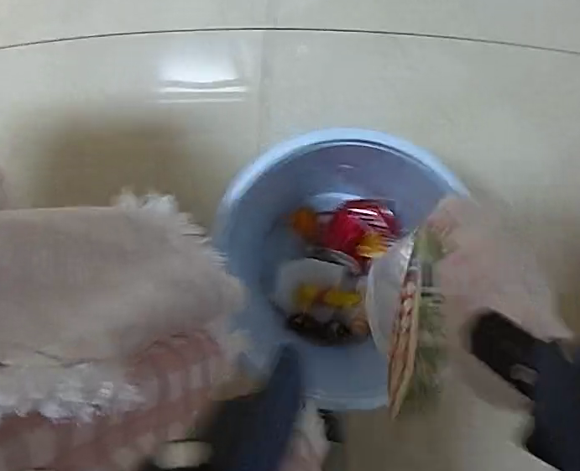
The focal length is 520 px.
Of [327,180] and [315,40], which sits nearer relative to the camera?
[327,180]

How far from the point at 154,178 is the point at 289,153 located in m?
0.34

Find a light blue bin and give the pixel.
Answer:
[247,242]

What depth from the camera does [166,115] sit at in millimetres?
730

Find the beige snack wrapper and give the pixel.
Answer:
(406, 326)

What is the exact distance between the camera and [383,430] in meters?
0.70

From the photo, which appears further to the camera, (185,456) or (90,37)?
(90,37)

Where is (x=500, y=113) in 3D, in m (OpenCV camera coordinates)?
(0.311, -0.185, 0.714)

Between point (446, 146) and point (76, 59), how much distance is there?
23.24 inches

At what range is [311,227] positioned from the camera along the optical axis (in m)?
0.67

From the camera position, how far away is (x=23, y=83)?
740mm

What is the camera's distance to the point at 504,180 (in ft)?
2.33

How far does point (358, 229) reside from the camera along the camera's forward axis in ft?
2.15

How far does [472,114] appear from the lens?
71.5 cm

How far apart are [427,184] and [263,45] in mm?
383

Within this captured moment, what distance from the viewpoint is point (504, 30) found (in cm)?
71.6

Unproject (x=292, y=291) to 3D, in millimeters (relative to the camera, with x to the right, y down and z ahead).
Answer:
(2, 72, 664)

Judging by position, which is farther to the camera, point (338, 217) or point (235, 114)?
point (235, 114)

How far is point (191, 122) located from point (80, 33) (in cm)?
25.6
